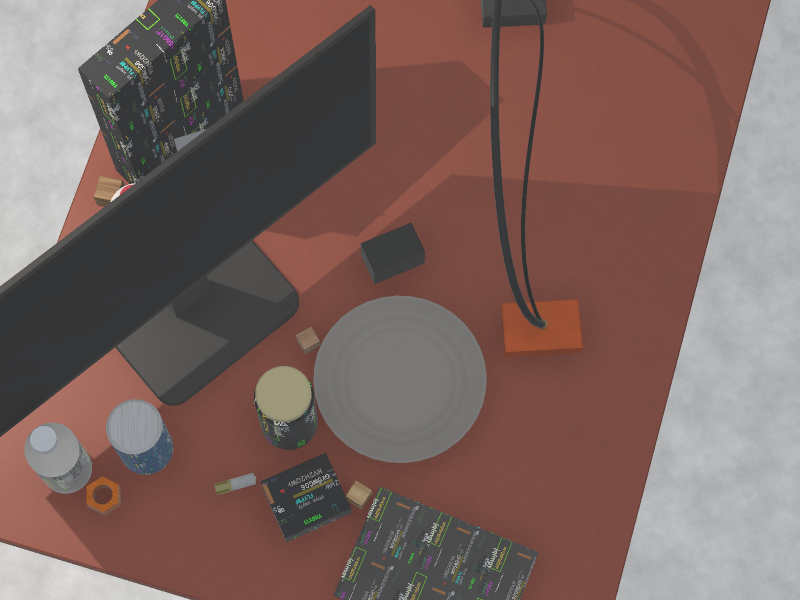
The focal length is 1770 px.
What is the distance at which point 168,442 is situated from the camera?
2.134 metres

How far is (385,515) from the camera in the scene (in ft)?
7.048

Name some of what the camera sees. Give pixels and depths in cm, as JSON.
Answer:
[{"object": "plate", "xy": [400, 379], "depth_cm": 221.2}, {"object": "jar", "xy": [286, 407], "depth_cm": 204.9}]

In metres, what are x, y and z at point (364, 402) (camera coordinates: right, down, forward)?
(-0.044, 0.127, 2.202)

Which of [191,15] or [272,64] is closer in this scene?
[191,15]

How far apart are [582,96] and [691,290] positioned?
298mm

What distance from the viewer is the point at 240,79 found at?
2.338 m

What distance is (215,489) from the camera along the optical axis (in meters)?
2.156

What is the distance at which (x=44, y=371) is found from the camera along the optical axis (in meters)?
2.015

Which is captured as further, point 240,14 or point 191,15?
point 240,14

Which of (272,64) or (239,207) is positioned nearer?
(239,207)

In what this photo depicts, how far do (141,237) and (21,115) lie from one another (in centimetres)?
144.3

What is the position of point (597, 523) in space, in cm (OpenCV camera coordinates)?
(24.1, 27.3, 216.3)

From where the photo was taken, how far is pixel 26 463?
7.146 ft

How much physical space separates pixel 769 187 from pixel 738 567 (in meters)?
0.700

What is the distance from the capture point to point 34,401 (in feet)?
6.792

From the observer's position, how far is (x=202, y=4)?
2029 mm

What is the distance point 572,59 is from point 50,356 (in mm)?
814
